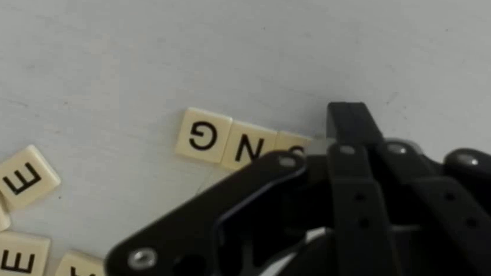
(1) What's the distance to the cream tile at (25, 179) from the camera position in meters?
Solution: 0.162
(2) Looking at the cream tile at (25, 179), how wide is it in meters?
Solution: 0.020
